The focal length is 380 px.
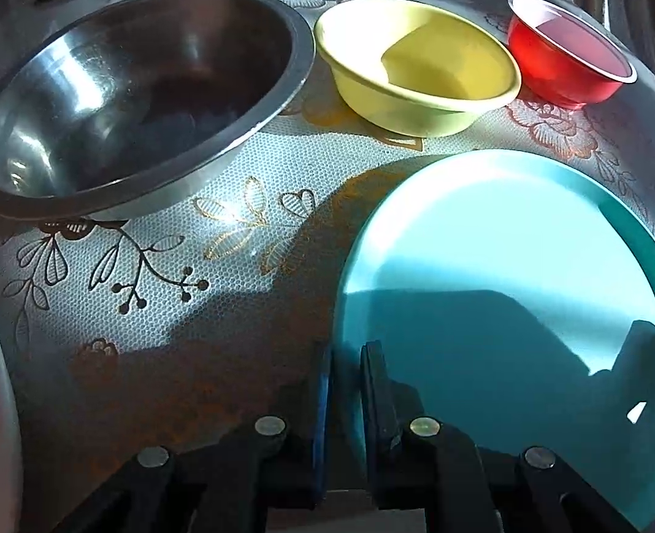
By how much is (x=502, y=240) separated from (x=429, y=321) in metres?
0.058

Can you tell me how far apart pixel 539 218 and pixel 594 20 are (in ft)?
1.655

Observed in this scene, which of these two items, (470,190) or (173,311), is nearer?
(173,311)

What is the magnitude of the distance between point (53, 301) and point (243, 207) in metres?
0.099

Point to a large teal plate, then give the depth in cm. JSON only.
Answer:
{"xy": [517, 291], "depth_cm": 15.2}

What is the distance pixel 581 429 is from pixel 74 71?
316 mm

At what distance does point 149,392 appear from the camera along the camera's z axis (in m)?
0.124

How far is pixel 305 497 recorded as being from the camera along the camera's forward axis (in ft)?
0.217

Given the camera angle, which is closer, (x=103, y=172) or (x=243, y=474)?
(x=243, y=474)

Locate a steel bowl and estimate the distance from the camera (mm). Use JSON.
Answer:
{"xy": [143, 89], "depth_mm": 190}

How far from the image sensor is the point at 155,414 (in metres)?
0.121

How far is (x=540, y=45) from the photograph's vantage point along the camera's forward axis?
7.45 inches

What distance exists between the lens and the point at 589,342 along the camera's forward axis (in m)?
0.142

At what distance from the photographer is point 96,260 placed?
147 millimetres

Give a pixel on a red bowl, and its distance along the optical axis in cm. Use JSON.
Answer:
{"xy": [566, 52], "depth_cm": 17.4}

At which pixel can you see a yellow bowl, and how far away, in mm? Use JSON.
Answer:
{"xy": [419, 64], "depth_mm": 219}

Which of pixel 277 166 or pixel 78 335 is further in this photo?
pixel 277 166

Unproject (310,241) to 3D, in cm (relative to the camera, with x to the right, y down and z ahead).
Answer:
(-0.7, -1.1, 15.9)

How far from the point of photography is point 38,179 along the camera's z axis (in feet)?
0.473

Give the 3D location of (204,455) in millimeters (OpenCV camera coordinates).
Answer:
(-27, 42, 73)

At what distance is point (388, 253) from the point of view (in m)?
0.151
